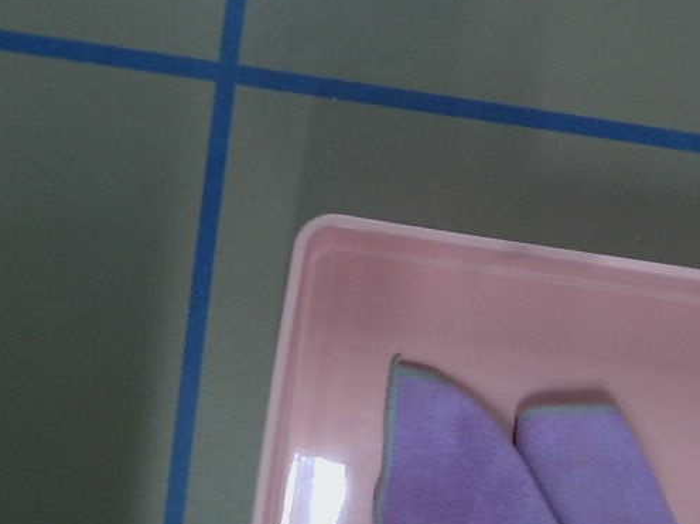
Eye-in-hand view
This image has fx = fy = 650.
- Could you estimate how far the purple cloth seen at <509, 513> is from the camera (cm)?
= 30.5
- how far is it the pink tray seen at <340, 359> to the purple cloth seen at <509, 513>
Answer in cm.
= 11.0
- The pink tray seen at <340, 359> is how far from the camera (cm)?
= 34.1
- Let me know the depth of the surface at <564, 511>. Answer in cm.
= 32.2
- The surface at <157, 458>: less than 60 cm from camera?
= yep
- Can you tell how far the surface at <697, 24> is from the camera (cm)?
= 35.8
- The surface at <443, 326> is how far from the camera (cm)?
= 34.5
